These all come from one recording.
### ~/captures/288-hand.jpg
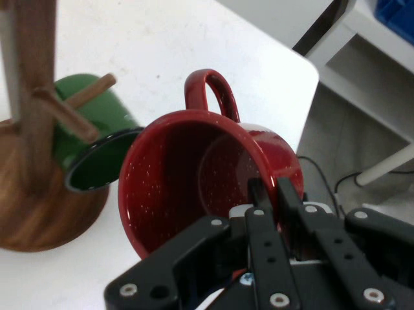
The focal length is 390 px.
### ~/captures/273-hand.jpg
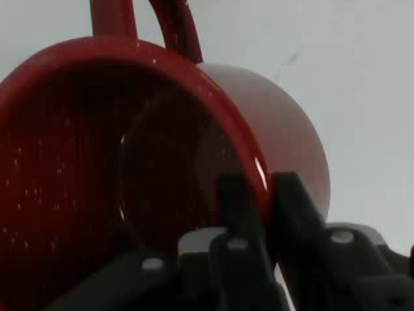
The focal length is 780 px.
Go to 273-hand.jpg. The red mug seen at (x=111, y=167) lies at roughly 26.5 centimetres from the camera.
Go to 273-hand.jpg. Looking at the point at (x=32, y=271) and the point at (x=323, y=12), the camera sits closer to the point at (x=32, y=271).
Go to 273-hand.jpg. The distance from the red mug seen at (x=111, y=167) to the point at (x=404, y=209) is 14.9 centimetres.
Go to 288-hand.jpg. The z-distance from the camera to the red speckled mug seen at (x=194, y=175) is 27.0 centimetres.
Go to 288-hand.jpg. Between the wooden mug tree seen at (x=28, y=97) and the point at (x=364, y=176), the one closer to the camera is the wooden mug tree seen at (x=28, y=97).
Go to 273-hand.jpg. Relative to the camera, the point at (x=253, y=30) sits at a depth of 37.5 centimetres.
